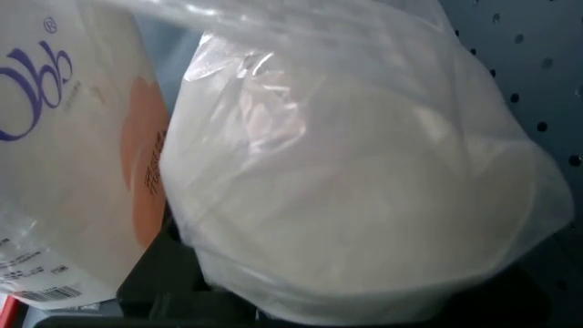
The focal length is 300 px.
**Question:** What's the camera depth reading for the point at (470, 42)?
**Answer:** ~232 millimetres

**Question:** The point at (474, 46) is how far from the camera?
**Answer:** ~229 millimetres

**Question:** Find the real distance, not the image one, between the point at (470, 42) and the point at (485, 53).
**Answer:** ~19 millimetres

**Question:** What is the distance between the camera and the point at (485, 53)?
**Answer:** ~219 millimetres

